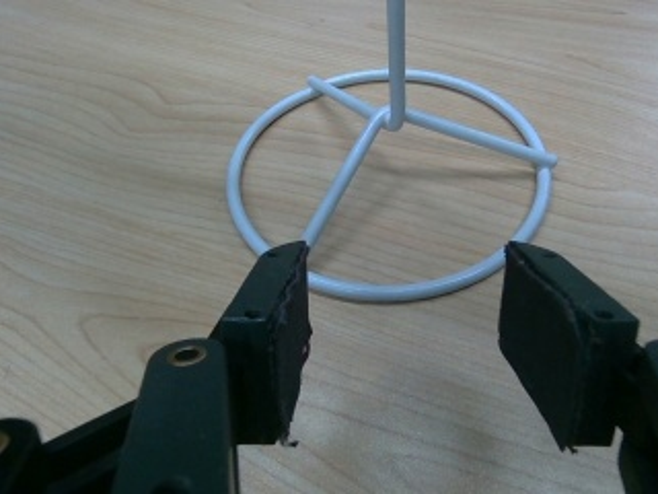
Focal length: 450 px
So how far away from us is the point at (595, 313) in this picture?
0.067 m
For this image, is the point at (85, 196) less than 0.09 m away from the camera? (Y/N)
N
